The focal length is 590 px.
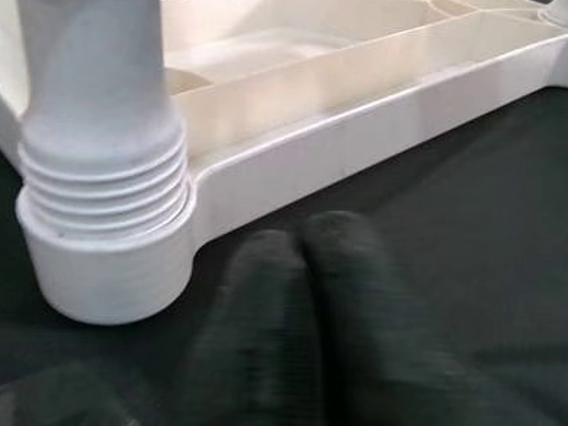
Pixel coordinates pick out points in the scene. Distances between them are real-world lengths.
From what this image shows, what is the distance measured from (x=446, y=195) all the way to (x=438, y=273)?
5.5cm

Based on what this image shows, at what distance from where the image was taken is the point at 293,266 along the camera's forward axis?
8.4 centimetres

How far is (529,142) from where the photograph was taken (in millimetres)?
331

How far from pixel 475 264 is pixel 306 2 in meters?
0.245

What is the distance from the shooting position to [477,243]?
0.251 metres

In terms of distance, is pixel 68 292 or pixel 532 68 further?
pixel 532 68

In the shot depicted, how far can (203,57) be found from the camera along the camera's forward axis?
362mm

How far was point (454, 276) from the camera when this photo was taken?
233 mm

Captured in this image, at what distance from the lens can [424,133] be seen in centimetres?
30.2

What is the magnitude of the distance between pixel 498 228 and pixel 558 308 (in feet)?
0.150

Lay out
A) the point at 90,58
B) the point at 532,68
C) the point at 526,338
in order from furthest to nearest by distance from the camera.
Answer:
the point at 532,68 → the point at 526,338 → the point at 90,58

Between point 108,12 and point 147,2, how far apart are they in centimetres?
1.1

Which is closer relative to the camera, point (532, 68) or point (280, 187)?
point (280, 187)

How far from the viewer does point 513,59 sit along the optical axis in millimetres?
333

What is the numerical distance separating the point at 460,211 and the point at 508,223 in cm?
2.1

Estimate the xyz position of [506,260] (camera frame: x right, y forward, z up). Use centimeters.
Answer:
(9.1, 24.5, -1.9)

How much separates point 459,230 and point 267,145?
0.095 meters

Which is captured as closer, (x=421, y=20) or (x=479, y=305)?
(x=479, y=305)

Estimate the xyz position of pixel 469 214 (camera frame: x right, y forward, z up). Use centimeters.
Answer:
(8.2, 26.7, 0.0)

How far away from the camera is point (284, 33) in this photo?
408 mm

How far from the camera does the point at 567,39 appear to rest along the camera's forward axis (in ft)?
1.256

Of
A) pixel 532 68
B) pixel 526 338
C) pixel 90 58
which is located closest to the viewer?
pixel 90 58

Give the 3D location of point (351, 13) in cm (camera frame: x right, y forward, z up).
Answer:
(4.6, 40.4, 13.8)
